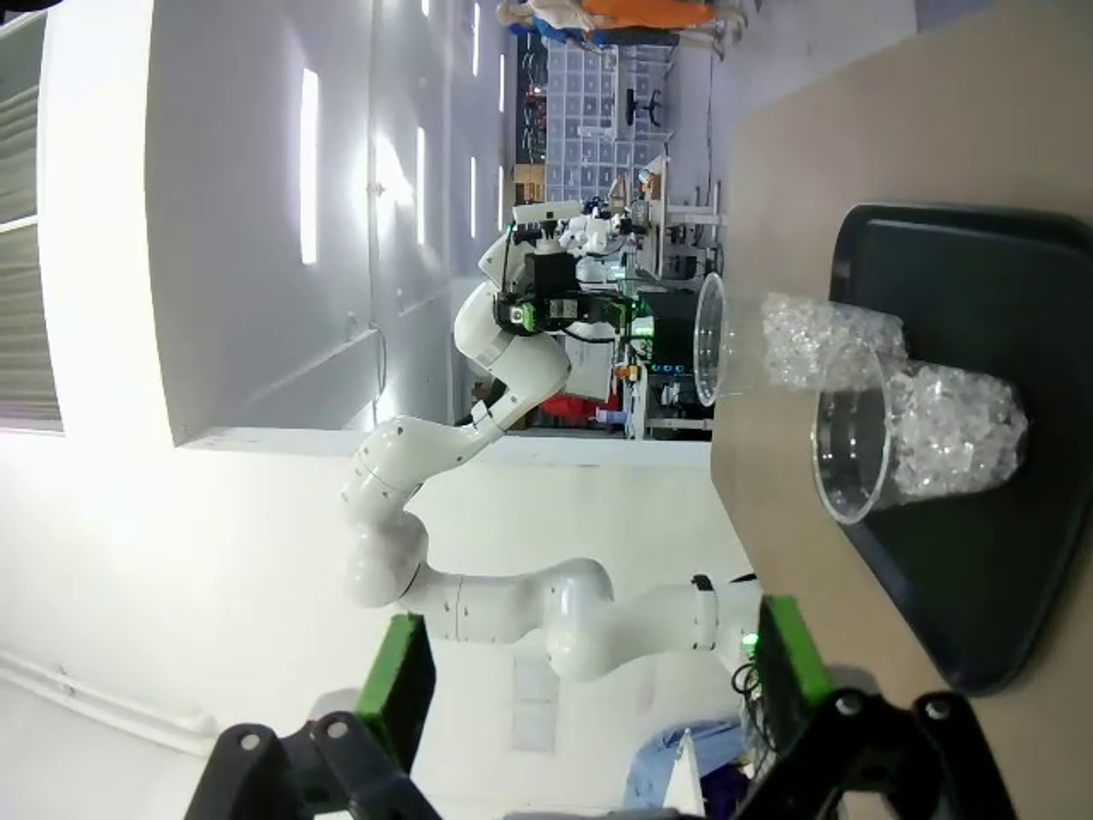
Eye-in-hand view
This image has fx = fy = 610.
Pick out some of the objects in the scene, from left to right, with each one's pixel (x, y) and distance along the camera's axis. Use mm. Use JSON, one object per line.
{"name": "blue cloth", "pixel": [718, 743], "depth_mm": 2147}
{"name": "clear plastic cup", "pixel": [888, 431], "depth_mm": 244}
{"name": "black tray", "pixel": [977, 579], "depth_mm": 291}

